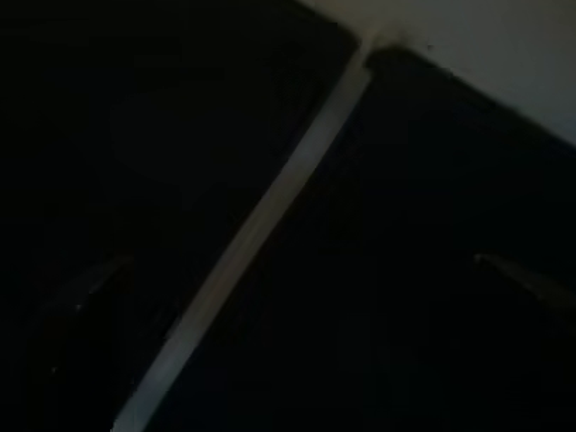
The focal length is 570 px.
Prompt: How far does the camera sit from point x=228, y=305? (Unit: millimeters) Leave out the unit.
Response: 636

Prompt: How far is point x=343, y=218 from me, looking through this camera? (Unit: millimeters) Leave out the unit.
Response: 650

Prompt: What's the camera's distance to point x=2, y=177? (Unit: millimeters) Leave out the unit.
Response: 670

